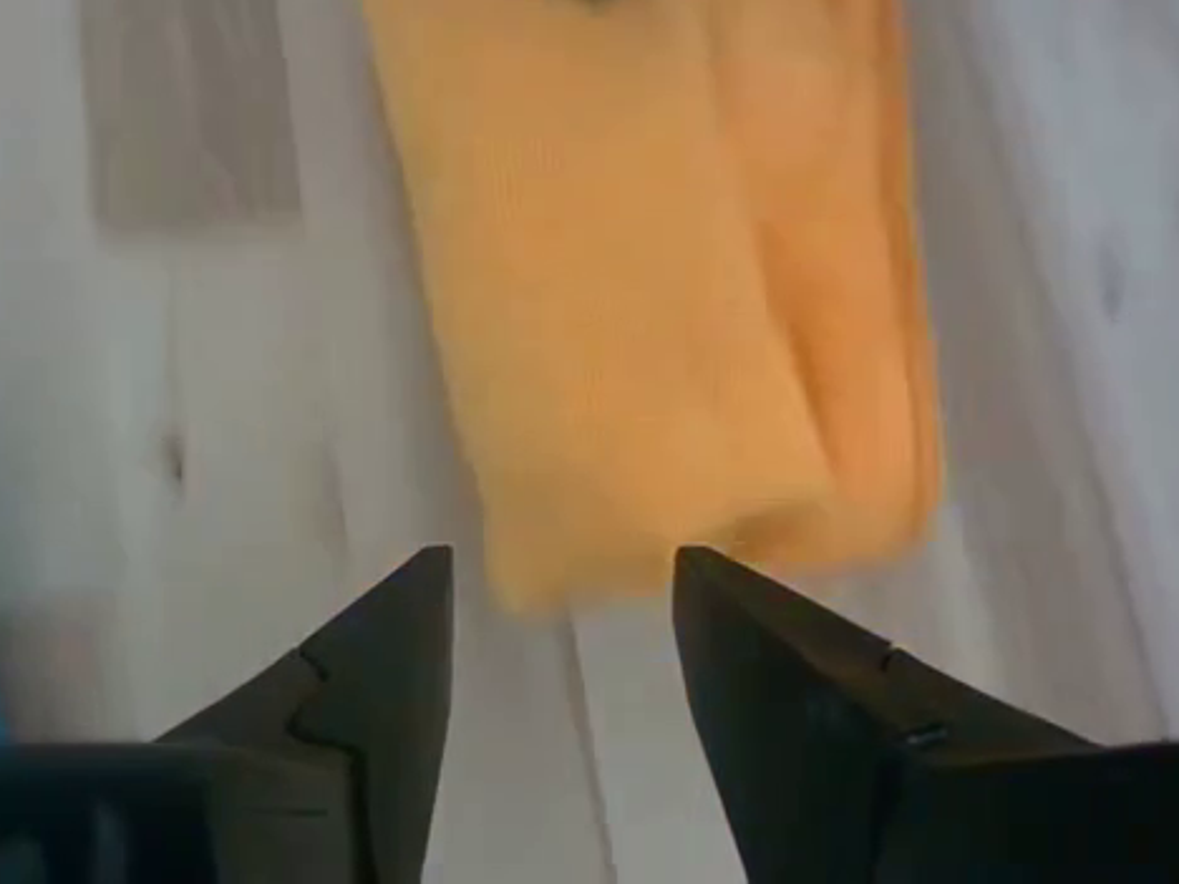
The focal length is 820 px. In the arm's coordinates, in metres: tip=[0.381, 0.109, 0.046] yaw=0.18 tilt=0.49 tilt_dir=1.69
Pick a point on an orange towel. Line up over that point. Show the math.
Orange towel: at (666, 238)
Going straight down, the gripper lands at: (527, 565)
Gap right in the image ≈ 0.029 m
Gap up in the image ≈ 0.066 m
Image right, in the arm's axes = (cos(yaw), sin(yaw)) = (cos(0.18), sin(0.18)) = (0.984, 0.179)
Image up, in the arm's axes = (-sin(yaw), cos(yaw)) = (-0.179, 0.984)
Move = gap right · image right + gap up · image up = 0.029 · (0.984, 0.179) + 0.066 · (-0.179, 0.984) = (0.017, 0.070) m
New position = tip + move = (0.381, 0.109) + (0.017, 0.070) = (0.398, 0.179) m
Distance to move = √(0.017² + 0.070²) = 0.072 m
Lined up already (within 0.02 m)? 0.072 ≥ 0.02, so no
